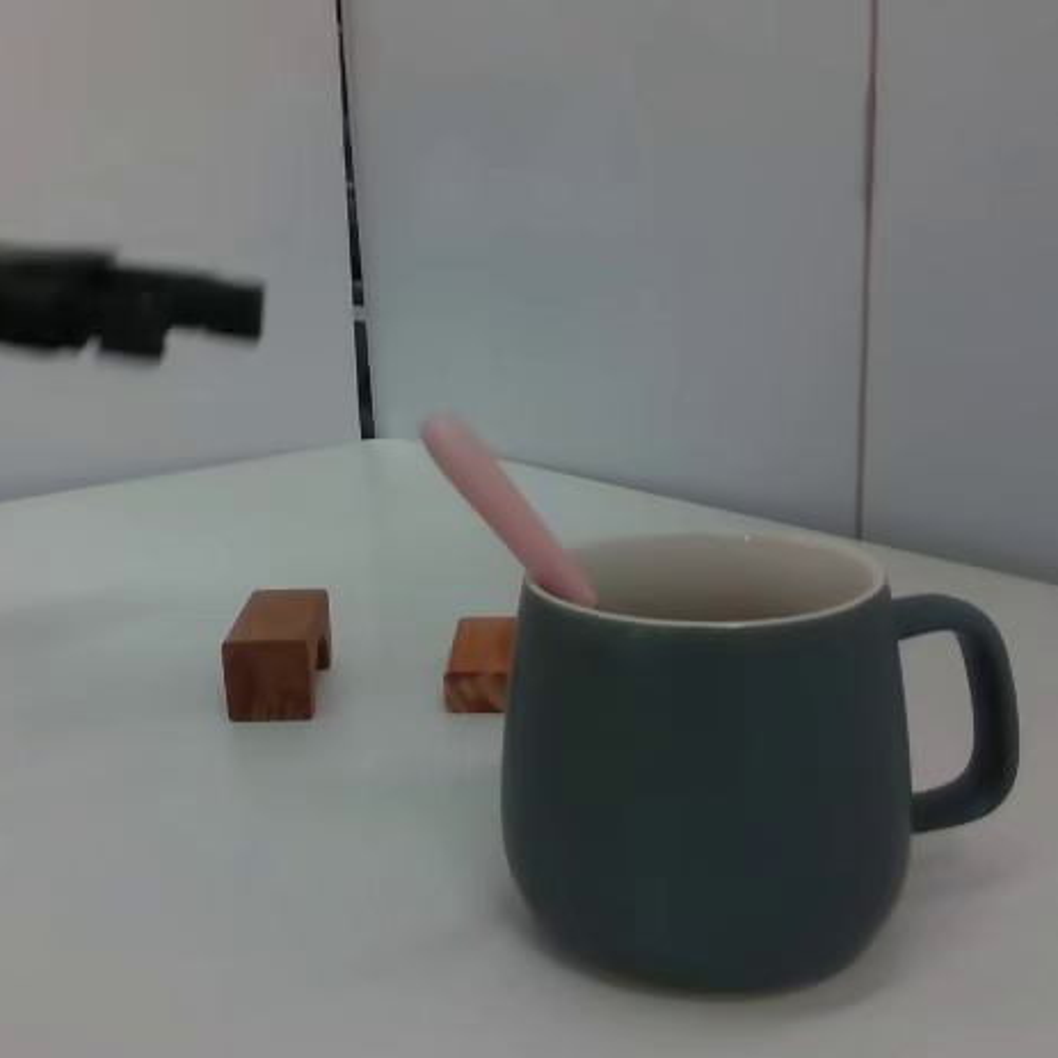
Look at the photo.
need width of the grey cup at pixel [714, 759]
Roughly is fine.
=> 5 inches
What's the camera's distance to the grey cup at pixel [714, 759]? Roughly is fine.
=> 11 inches
